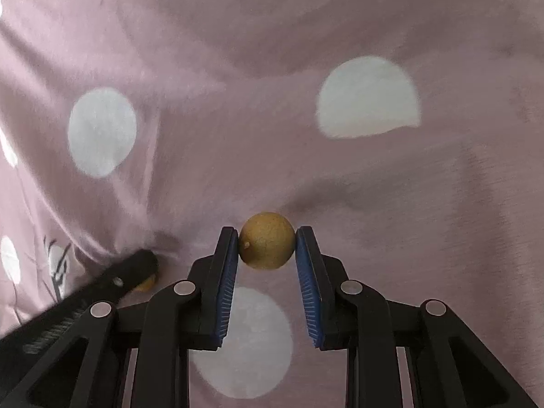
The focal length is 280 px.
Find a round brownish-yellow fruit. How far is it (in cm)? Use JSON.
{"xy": [267, 237], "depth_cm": 11.0}
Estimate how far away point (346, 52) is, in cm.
17.6
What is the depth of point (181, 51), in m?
0.18
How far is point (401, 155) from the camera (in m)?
0.14
